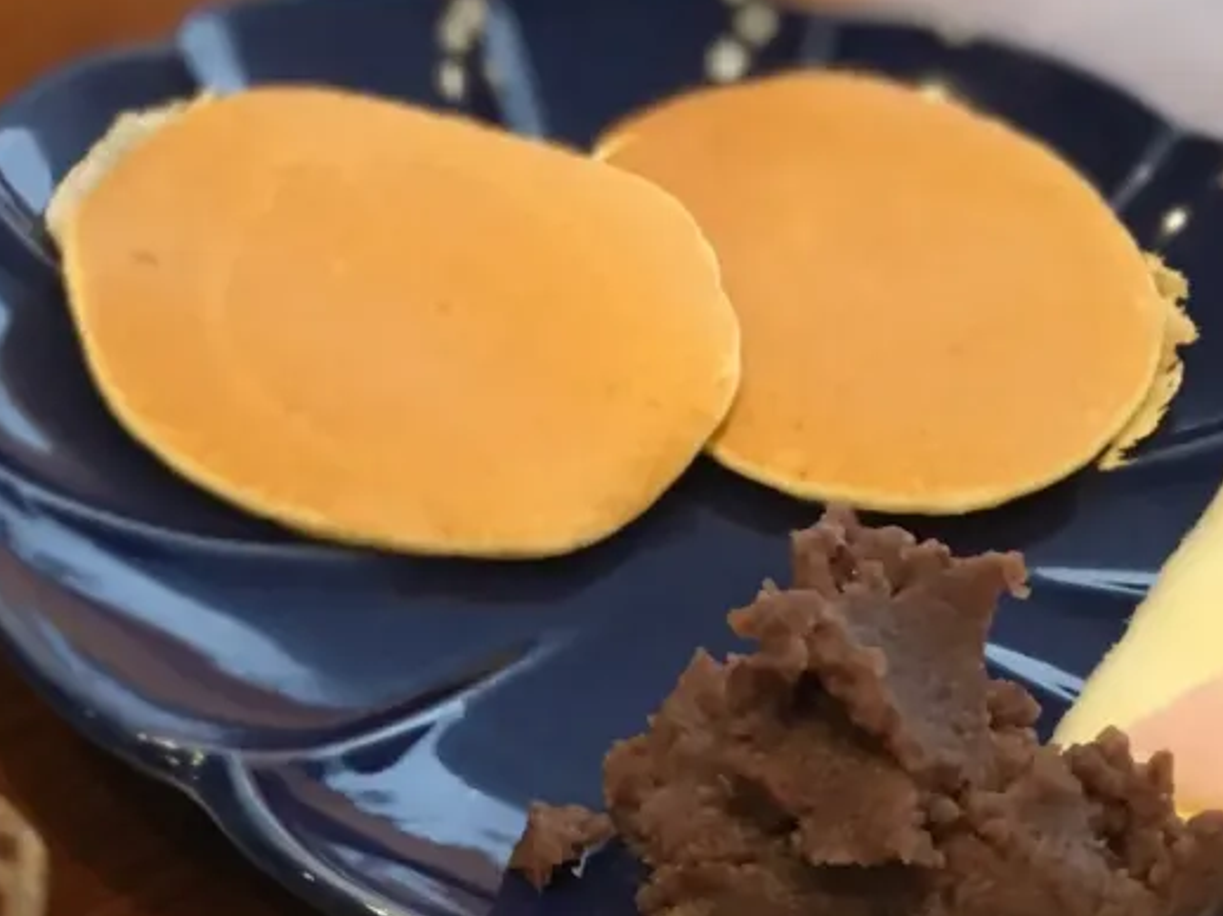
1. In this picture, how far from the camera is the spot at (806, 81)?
656mm
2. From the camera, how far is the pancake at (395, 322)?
592mm
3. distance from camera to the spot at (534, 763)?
533mm
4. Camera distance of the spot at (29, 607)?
533mm
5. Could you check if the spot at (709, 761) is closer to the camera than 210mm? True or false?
False
